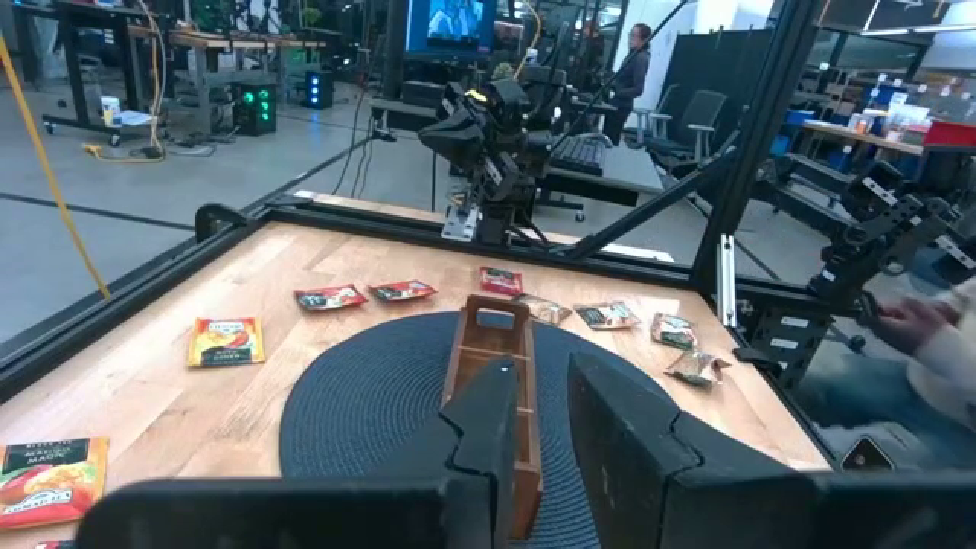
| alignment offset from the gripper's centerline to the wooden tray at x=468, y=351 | left 3.3cm; down 16.7cm |
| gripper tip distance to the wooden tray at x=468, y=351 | 36.1cm |
